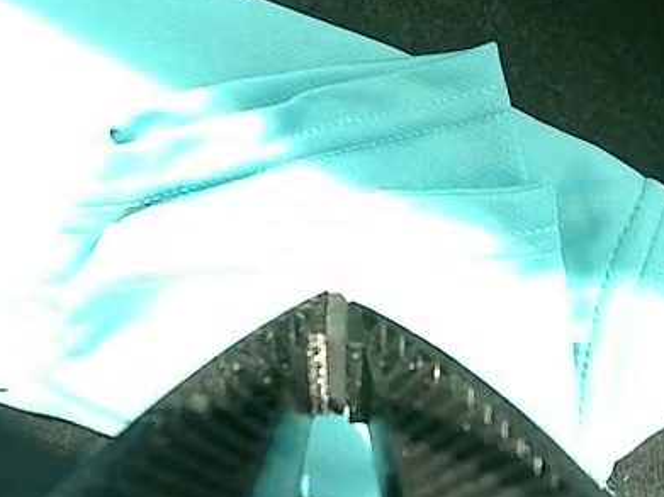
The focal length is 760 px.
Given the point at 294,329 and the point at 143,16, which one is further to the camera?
the point at 143,16

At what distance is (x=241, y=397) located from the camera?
0.355 ft

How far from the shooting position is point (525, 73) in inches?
7.91

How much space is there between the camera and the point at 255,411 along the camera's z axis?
0.346ft

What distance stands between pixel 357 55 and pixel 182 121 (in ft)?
0.153

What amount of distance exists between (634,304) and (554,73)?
6.5 cm

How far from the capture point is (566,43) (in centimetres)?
20.0

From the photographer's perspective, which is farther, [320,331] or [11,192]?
[11,192]

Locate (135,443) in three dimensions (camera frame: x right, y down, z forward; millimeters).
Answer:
(-24, 24, 98)

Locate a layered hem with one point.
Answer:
(343, 112)

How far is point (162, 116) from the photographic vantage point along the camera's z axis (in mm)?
185

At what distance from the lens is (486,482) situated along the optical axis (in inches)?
3.59

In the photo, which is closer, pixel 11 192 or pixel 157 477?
pixel 157 477

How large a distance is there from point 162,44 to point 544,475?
5.54 inches

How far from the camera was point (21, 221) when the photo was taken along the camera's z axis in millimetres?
190

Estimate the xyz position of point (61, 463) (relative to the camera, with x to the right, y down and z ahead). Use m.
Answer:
(-0.070, 0.056, 0.210)

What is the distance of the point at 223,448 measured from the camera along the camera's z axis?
9.8 cm
